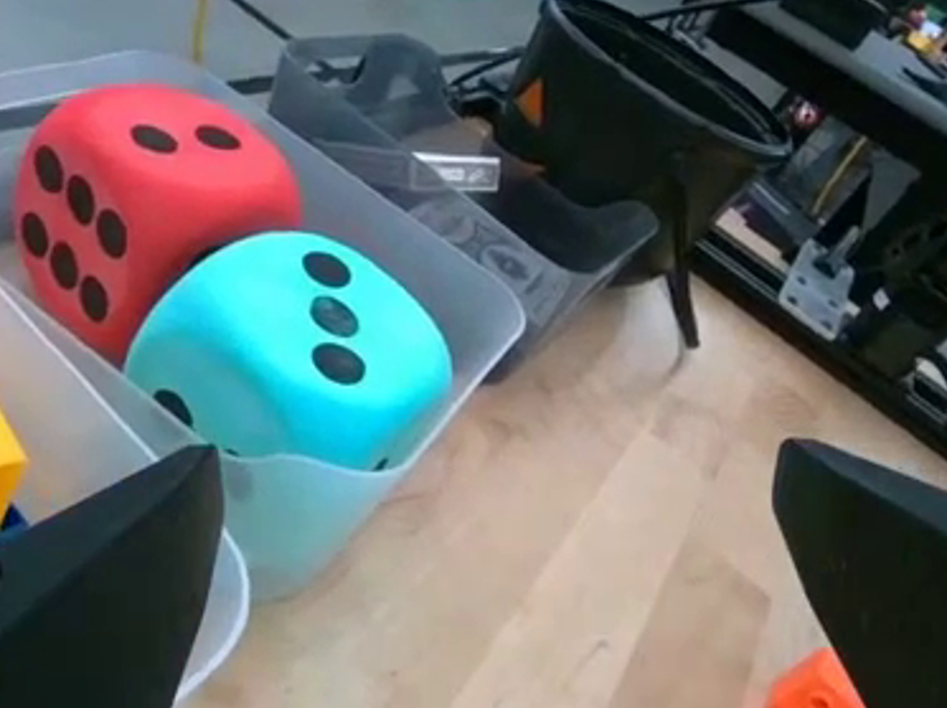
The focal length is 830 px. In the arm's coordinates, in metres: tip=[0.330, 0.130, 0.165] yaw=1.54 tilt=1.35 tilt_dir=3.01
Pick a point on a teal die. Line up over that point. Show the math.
Teal die: pixel (290, 354)
Where the gripper would land: below the picture
Error right in the picture ≈ -0.015 m
Error up in the picture ≈ 0.113 m
Picture right, in the arm's axes = (cos(yaw), sin(yaw)) = (cos(1.54), sin(1.54)) = (0.031, 1.000)
Picture up, in the arm's axes = (-sin(yaw), cos(yaw)) = (-1.000, 0.031)
Move = error right · picture right + error up · picture up = -0.015 · (0.031, 1.000) + 0.113 · (-1.000, 0.031) = (-0.113, -0.011) m
Target = tip + move = (0.330, 0.130) + (-0.113, -0.011) = (0.217, 0.119) m
Distance to move = √((-0.113)² + (-0.011)²) = 0.114 m
Already lined up (within 0.02 m)? 0.114 ≥ 0.02, so no
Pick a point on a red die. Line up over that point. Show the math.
Red die: pixel (153, 178)
Where the gripper would land: below the picture
Error right in the picture ≈ -0.073 m
Error up in the picture ≈ 0.172 m
Picture right, in the arm's axes = (cos(yaw), sin(yaw)) = (cos(1.54), sin(1.54)) = (0.031, 1.000)
Picture up, in the arm's axes = (-sin(yaw), cos(yaw)) = (-1.000, 0.031)
Move = error right · picture right + error up · picture up = -0.073 · (0.031, 1.000) + 0.172 · (-1.000, 0.031) = (-0.174, -0.068) m
Target = tip + move = (0.330, 0.130) + (-0.174, -0.068) = (0.156, 0.062) m
Distance to move = √((-0.174)² + (-0.068)²) = 0.187 m
Already lined up (within 0.02 m)? 0.187 ≥ 0.02, so no
